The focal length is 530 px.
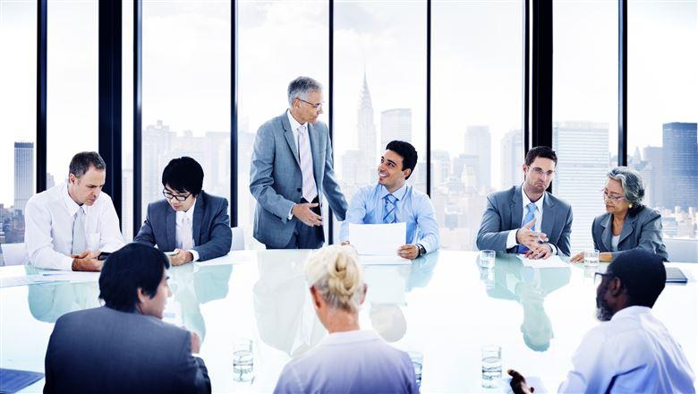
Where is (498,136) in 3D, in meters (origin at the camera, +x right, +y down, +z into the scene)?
(1.57, -0.63, 5.58)

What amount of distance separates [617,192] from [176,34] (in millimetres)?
4701

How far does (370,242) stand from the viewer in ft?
10.3

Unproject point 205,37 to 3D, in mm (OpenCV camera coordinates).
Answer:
(-1531, -1702, 5676)

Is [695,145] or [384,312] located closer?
[384,312]

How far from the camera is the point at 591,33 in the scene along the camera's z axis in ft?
16.7

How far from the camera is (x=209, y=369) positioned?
156cm

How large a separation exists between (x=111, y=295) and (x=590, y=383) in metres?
1.24

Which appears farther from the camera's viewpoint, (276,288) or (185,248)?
(185,248)

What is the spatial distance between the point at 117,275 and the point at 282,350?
538 millimetres

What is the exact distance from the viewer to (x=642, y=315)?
1.39m

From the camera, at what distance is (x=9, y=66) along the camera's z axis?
4.60m

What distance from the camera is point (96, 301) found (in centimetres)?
215

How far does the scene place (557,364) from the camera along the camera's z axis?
1.58 m

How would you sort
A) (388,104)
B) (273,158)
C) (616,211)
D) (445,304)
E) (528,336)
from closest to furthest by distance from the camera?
(528,336), (445,304), (616,211), (273,158), (388,104)

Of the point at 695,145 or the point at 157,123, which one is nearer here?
the point at 695,145

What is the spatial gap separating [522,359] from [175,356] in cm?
100

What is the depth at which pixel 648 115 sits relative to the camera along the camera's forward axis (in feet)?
15.8

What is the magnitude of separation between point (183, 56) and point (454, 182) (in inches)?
127

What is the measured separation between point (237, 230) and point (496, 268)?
212cm

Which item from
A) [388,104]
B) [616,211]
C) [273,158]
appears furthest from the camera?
[388,104]

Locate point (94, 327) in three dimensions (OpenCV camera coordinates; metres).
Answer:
(-0.64, 0.33, 1.34)

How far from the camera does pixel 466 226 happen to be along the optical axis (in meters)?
5.36
